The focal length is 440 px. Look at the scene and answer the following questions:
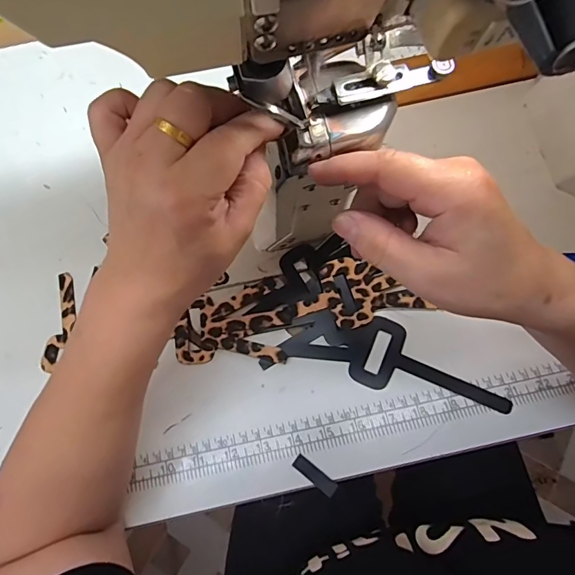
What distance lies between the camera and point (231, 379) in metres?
0.37

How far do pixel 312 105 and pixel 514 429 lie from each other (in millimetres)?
289

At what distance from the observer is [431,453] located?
0.35m

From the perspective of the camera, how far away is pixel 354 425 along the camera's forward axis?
360mm

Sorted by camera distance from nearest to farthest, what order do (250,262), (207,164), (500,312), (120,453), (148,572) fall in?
(207,164) < (500,312) < (120,453) < (250,262) < (148,572)

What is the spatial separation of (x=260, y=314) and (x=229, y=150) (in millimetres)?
201

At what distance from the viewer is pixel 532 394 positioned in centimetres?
36.5

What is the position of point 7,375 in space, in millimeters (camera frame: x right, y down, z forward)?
(-241, 75, 376)

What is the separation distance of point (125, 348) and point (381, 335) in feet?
0.73

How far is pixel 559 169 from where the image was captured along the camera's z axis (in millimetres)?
407

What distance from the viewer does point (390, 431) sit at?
0.36 meters

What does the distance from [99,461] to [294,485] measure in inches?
5.84

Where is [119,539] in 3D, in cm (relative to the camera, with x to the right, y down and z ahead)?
(-11.4, 17.0, 30.5)

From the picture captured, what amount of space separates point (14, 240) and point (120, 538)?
0.995 feet

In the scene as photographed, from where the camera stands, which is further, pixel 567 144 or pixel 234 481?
pixel 567 144

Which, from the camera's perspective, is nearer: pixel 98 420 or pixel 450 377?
pixel 98 420

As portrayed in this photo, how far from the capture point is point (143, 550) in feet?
3.30

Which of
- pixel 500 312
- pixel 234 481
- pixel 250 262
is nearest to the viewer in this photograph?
pixel 500 312

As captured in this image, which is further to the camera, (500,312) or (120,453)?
(120,453)

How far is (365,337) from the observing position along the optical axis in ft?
1.25

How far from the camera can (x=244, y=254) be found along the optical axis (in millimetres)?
390

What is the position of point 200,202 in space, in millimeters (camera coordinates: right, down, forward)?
(-39, -38, 194)

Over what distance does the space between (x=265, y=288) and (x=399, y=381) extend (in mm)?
135
